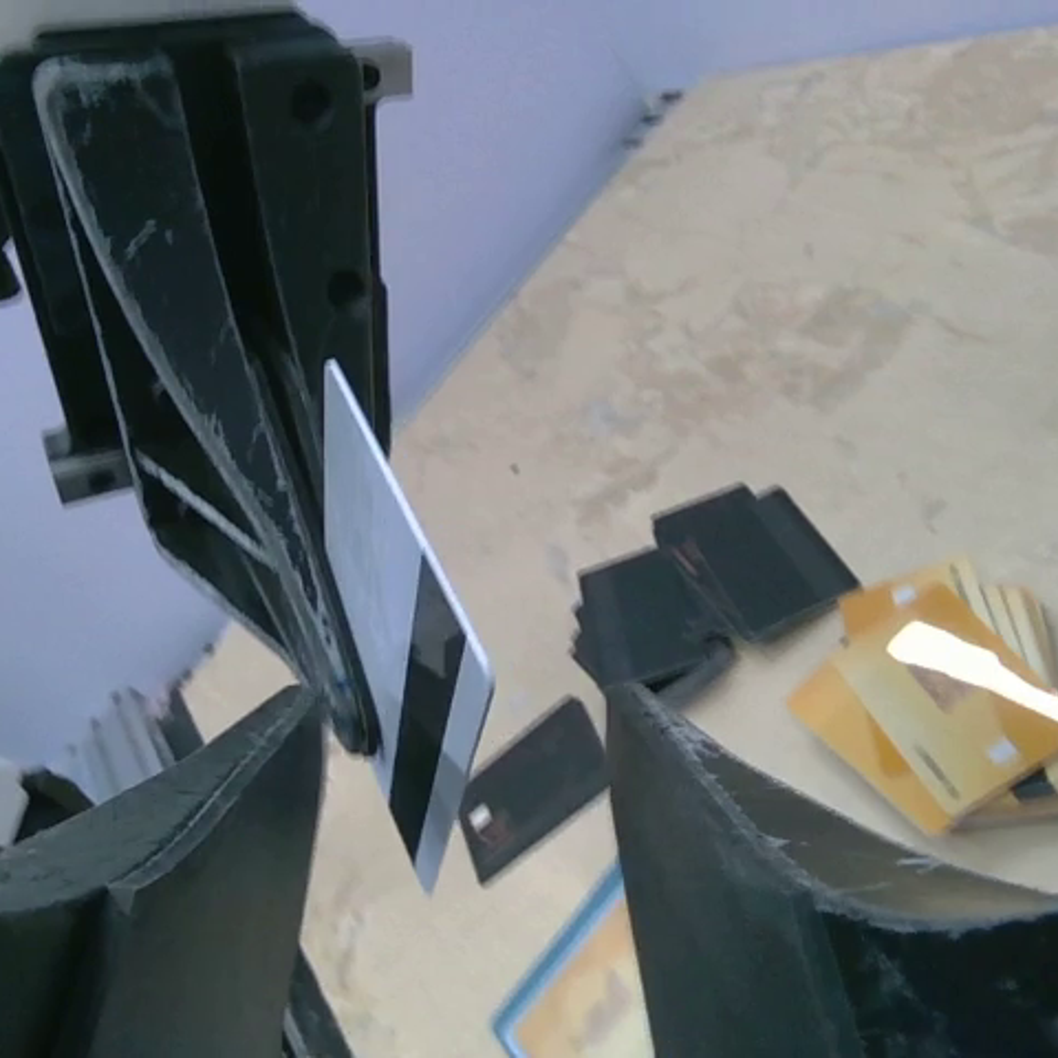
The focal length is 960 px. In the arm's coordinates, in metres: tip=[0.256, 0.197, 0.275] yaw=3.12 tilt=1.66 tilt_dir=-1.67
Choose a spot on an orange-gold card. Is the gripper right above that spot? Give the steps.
Orange-gold card: pixel (966, 715)
Where the gripper would land: (461, 711)
Gap right in the picture: about 0.047 m
Gap up in the picture: about 0.126 m
Picture right, in the arm's axes = (cos(yaw), sin(yaw)) = (cos(3.12), sin(3.12)) = (-1.000, 0.022)
Picture up, in the arm's axes = (-sin(yaw), cos(yaw)) = (-0.022, -1.000)
Move = gap right * picture right + gap up * picture up = 0.047 * (-1.000, 0.022) + 0.126 * (-0.022, -1.000) = (-0.050, -0.125) m
New position = tip + move = (0.256, 0.197) + (-0.050, -0.125) = (0.206, 0.072) m
Length of the move = sqrt((-0.050)^2 + (-0.125)^2) = 0.135 m
Lined up (within 0.02 m)? 0.135 >= 0.02, so no
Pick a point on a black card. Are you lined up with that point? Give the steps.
Black card: pixel (536, 783)
Where the gripper would land: (461, 711)
Gap right in the picture: about -0.151 m, after correcting for the viewing angle (in raw pixels, the point is right of the landing spot)
Gap up in the picture: about 0.196 m, after correcting for the viewing angle (in raw pixels, the point is below the landing spot)
Picture right, in the arm's axes = (cos(yaw), sin(yaw)) = (cos(3.12), sin(3.12)) = (-1.000, 0.022)
Picture up, in the arm's axes = (-sin(yaw), cos(yaw)) = (-0.022, -1.000)
Move = gap right * picture right + gap up * picture up = -0.151 * (-1.000, 0.022) + 0.196 * (-0.022, -1.000) = (0.147, -0.199) m
New position = tip + move = (0.256, 0.197) + (0.147, -0.199) = (0.403, -0.002) m
Length of the move = sqrt(0.147^2 + (-0.199)^2) = 0.247 m
Lined up (within 0.02 m)? 0.247 >= 0.02, so no
